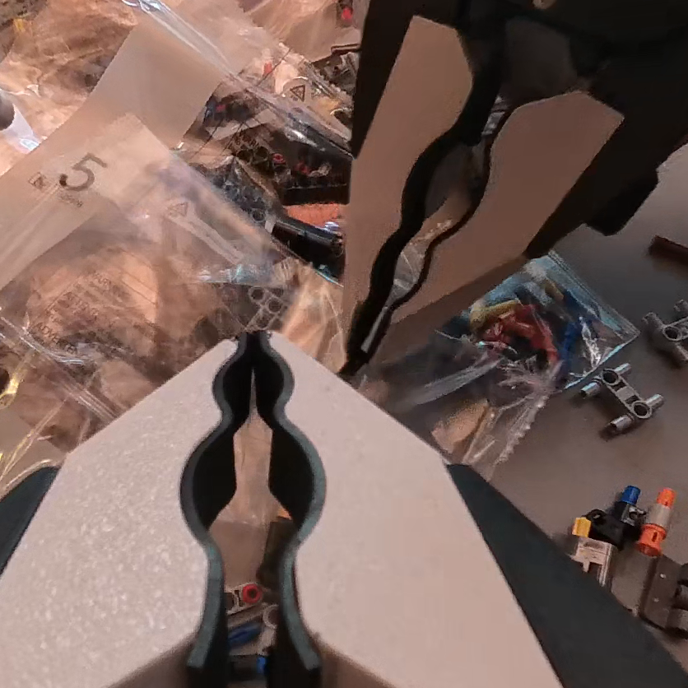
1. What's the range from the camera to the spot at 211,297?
0.245 meters.
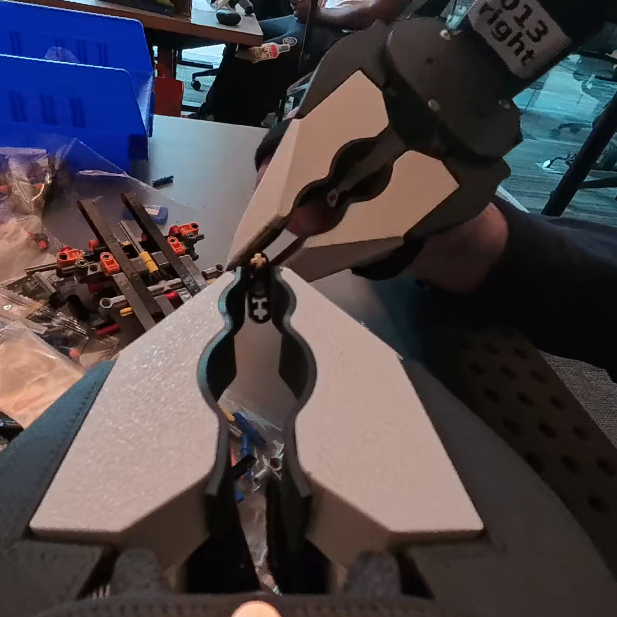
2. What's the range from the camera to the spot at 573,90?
4.126 meters.
